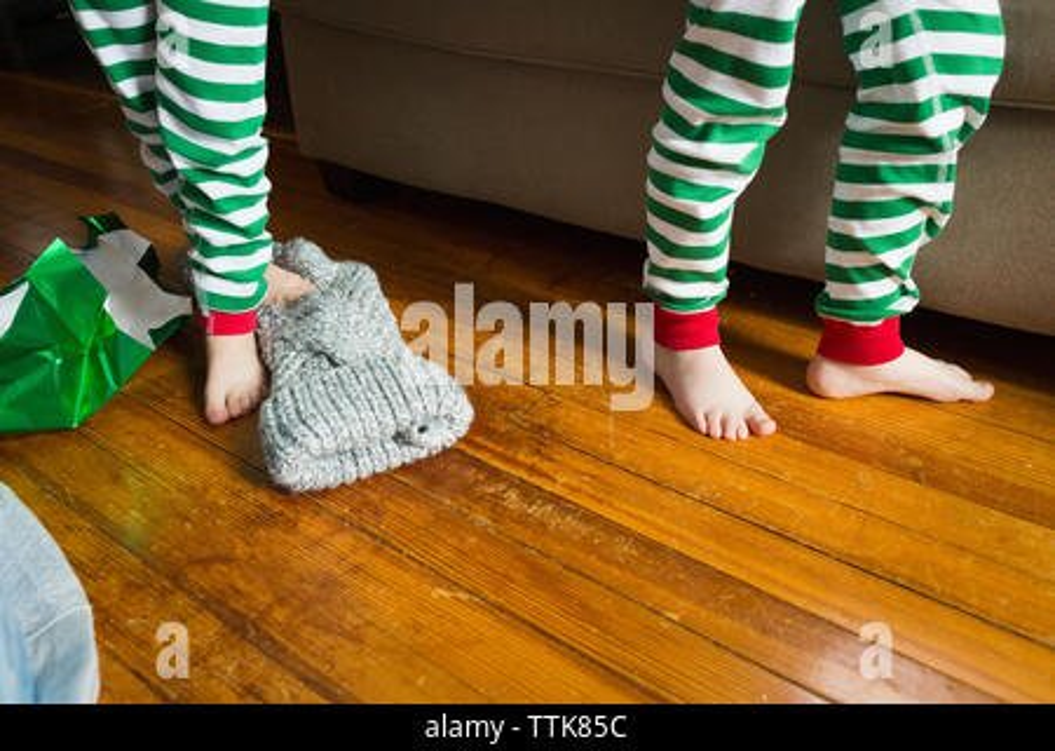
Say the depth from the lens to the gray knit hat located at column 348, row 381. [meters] approx. 1.03 m
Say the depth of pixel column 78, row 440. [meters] approx. 1.07 m
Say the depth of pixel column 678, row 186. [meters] approx. 1.00 m
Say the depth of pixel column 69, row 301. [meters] approx. 1.06 m
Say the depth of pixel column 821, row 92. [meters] approx. 1.08 m
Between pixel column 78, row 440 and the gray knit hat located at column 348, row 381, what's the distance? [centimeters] approx. 27 cm
